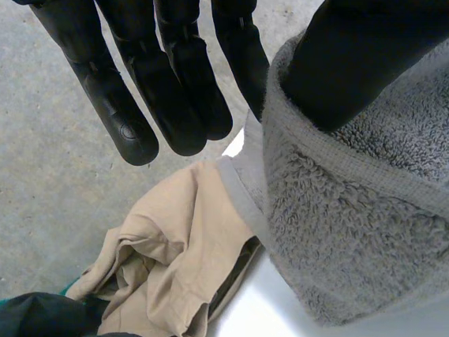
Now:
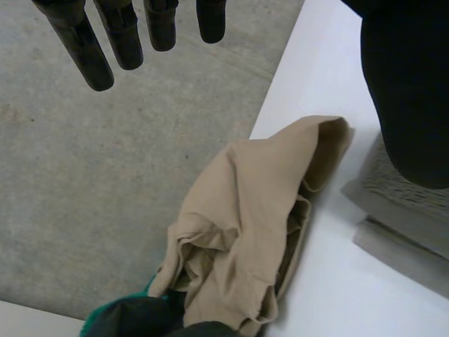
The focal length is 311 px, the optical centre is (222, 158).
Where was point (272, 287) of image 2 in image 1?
[207, 306]
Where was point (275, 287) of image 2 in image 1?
[209, 308]
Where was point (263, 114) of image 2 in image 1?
[233, 144]
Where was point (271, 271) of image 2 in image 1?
[210, 288]
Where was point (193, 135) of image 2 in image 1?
[161, 145]
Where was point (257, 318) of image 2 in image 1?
[184, 335]
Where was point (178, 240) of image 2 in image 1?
[120, 240]
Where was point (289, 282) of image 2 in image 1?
[224, 306]
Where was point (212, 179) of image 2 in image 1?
[171, 189]
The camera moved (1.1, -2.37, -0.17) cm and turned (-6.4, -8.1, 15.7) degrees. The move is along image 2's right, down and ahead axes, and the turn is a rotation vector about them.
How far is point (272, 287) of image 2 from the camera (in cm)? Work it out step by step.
Same point in image 1: (207, 306)
Lens distortion: small
Corrected for the turn = (207, 306) rotated by (6.4, 8.1, -15.7) degrees = (285, 260)
Parallax in y = 260 - 287 = -27 px
Pixels from centre = 260 - 158 = 102 px
Depth = (focal length * move down - pixels from centre * move ahead) / parallax = (311 * (-2.37) - 102 * (-0.17)) / (-27) = (-737.07 - (-17.34)) / (-27) = -719.73 / (-27) = 26.7 cm
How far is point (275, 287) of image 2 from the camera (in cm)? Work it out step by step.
Same point in image 1: (209, 308)
Lens distortion: small
Corrected for the turn = (209, 308) rotated by (6.4, 8.1, -15.7) degrees = (287, 261)
Parallax in y = 261 - 287 = -26 px
Pixels from centre = 261 - 158 = 103 px
Depth = (focal length * move down - pixels from centre * move ahead) / parallax = (311 * (-2.37) - 103 * (-0.17)) / (-26) = (-737.07 - (-17.51)) / (-26) = -719.56 / (-26) = 27.7 cm
